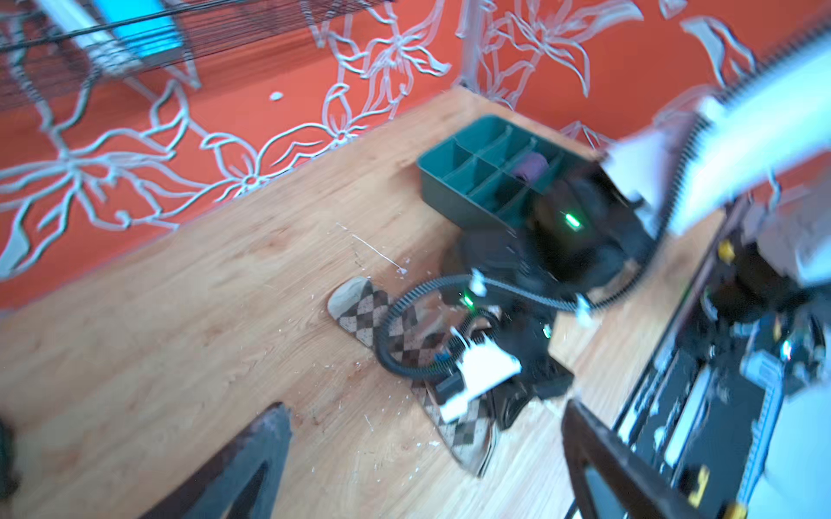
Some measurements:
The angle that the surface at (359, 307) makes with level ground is 9°.
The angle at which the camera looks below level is 54°.
